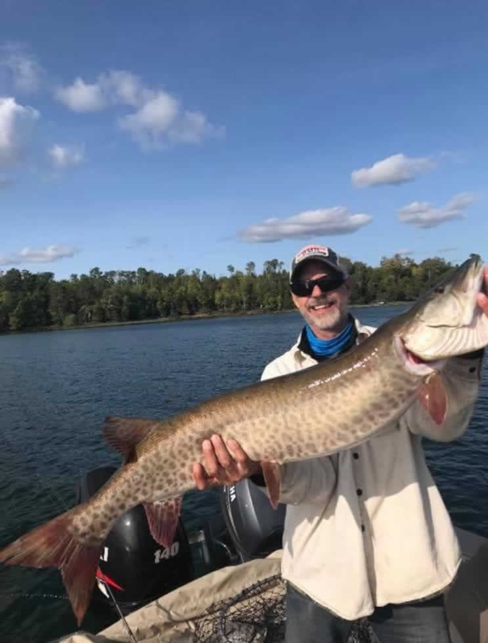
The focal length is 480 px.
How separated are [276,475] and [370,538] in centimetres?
60

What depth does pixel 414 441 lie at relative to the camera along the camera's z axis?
106 inches

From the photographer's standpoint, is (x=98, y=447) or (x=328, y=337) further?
(x=98, y=447)

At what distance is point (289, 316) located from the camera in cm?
7831

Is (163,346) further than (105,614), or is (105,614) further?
(163,346)

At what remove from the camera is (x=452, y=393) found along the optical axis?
2.50 meters

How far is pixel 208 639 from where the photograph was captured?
3.48m

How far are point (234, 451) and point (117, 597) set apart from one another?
266 centimetres

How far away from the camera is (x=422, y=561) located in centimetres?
247

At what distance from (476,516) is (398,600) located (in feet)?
19.7

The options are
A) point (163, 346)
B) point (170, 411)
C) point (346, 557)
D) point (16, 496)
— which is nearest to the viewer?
point (346, 557)

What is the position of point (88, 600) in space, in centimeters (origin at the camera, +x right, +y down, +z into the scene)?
(-92, 166, 287)

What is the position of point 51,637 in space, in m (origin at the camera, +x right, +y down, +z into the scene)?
(-2.12, 3.49, 5.32)

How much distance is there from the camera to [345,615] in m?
2.51

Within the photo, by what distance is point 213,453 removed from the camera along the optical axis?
2.79 meters

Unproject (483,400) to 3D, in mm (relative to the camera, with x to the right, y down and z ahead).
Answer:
(7006, 2310, 14133)

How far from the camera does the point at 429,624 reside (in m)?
2.53

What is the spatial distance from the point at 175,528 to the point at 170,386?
18521mm

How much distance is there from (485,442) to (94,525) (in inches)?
399

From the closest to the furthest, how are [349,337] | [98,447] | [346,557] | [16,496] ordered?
[346,557] → [349,337] → [16,496] → [98,447]

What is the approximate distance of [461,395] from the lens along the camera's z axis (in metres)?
2.48

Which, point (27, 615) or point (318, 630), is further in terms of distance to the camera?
point (27, 615)

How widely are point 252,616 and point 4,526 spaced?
6.23m
